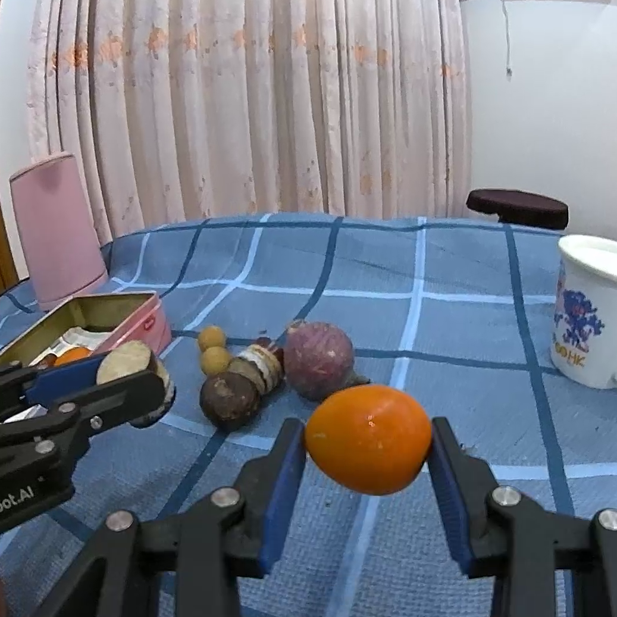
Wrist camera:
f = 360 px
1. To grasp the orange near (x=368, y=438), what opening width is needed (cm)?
about 3.6cm
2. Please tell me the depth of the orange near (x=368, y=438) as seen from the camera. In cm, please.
about 9.8cm
